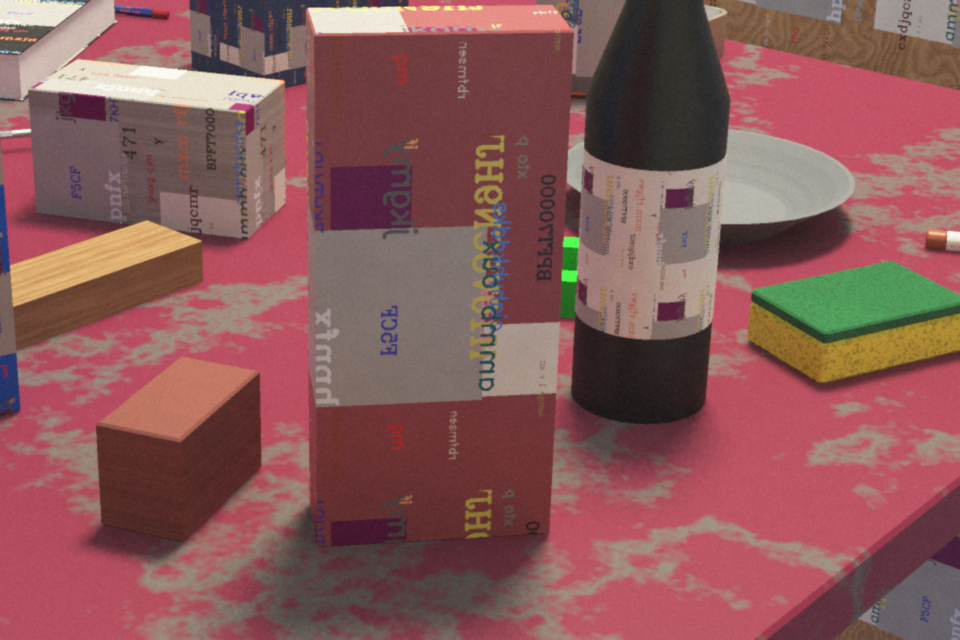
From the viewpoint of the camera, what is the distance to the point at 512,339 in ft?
2.318

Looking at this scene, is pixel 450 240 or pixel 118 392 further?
pixel 118 392

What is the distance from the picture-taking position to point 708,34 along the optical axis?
2.578ft

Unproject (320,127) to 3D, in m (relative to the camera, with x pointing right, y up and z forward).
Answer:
(-0.055, 0.066, 0.662)

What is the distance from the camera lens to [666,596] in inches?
27.71

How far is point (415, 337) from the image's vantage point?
70.0 centimetres

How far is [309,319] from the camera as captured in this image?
72.1 cm

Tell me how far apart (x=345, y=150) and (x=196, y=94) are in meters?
0.367

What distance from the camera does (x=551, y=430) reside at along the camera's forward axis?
2.376 feet

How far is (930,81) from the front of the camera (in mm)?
1542

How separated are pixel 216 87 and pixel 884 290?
368mm

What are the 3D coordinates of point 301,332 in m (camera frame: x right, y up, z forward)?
(-0.084, -0.006, 0.911)

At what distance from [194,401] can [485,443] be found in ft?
0.374

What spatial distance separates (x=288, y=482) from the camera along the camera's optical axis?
2.543 feet

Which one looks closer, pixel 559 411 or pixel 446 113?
pixel 446 113

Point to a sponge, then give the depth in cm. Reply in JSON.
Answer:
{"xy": [855, 321], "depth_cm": 87.4}

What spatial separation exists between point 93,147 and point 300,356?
21.0cm

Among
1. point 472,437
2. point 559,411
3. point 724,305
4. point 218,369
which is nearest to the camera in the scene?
point 472,437
